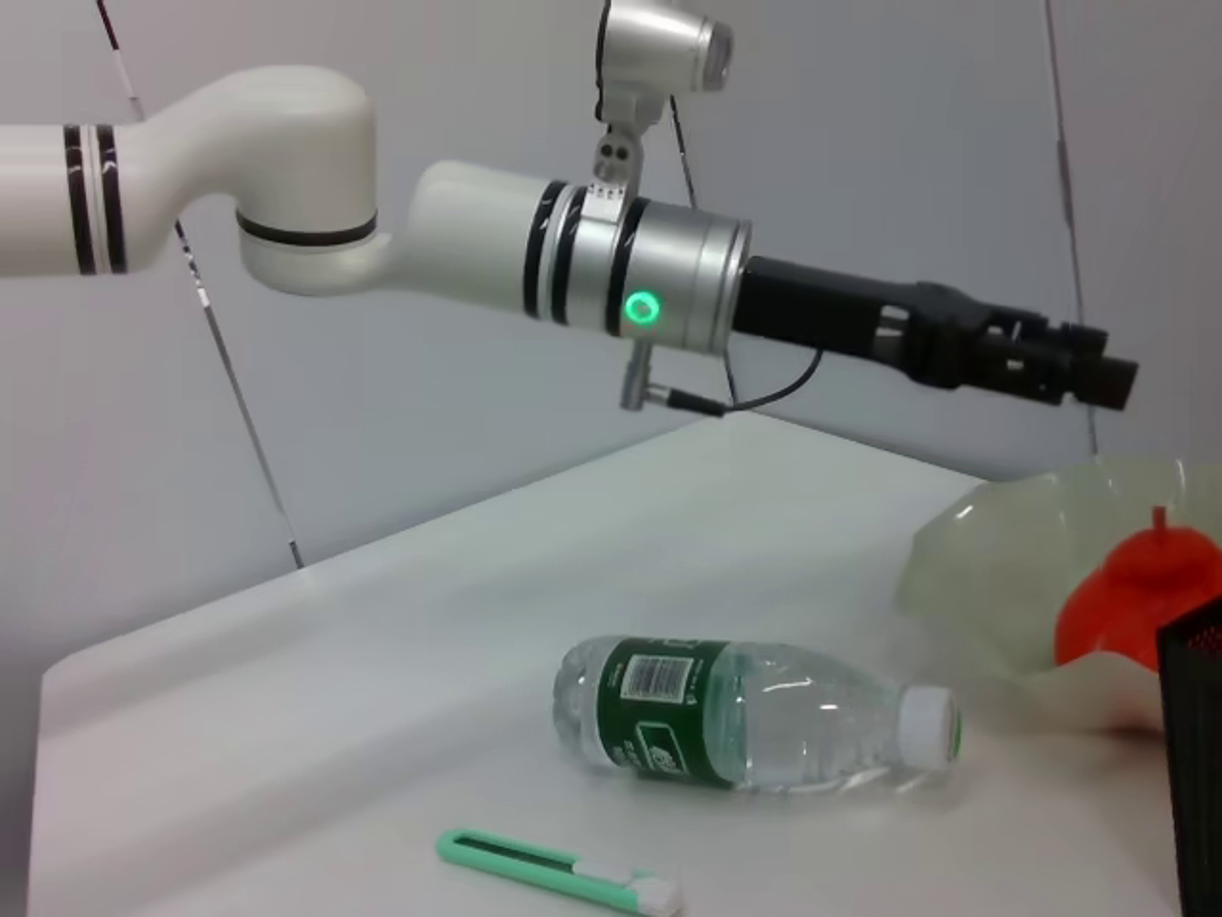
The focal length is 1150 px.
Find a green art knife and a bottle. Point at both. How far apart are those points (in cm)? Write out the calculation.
Green art knife: pixel (554, 870), depth ≈ 47.3 cm
Bottle: pixel (743, 713), depth ≈ 48.5 cm
Offset in the image plane ≈ 9.9 cm
Depth offset = 48.5 - 47.3 = 1.2 cm
Total distance = √(offset in the image plane² + depth offset²) = √(9.9² + 1.2²) = 10.0 cm
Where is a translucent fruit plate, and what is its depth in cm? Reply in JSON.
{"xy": [993, 575], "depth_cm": 58.1}
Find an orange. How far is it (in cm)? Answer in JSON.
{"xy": [1142, 583], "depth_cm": 47.9}
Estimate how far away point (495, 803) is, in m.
0.544
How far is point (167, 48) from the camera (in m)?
0.819
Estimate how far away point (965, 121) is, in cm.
69.1
